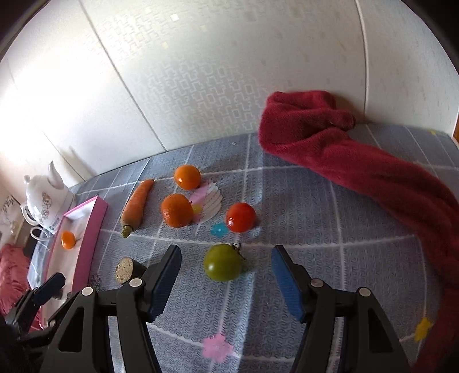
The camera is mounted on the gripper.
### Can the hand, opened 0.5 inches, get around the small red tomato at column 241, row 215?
No

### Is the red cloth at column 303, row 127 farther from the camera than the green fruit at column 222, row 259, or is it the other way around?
red cloth

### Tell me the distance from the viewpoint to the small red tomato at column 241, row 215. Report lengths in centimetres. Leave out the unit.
16.6

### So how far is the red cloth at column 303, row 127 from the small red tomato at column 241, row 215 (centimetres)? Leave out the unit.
11.3

